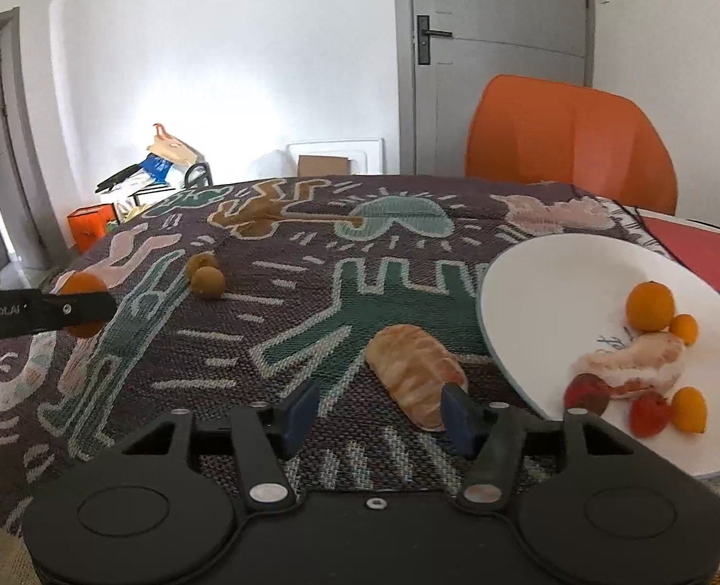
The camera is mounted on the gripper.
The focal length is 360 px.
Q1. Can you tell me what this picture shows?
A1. A dark gripper reaches over a table with a patterned cloth, where small fruit-like items lie on the cloth and on a white plate.

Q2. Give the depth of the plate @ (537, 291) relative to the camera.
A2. 8.7 inches.

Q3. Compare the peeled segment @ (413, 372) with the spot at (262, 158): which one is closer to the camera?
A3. The peeled segment @ (413, 372).

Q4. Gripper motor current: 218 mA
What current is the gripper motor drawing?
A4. 218 mA

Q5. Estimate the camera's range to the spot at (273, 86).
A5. 58.8 inches.

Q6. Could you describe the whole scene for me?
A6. A table covered with a dark cloth with colorful drawn figures holds a few small round items, a pale pinkish-brown piece, and a white plate with orange and red items on it. The dark jaws of a gripper are at the bottom of the view. Behind the table are an orange chair, a grey door, white walls and some items piled in the corner.

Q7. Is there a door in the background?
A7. Yes, there is.

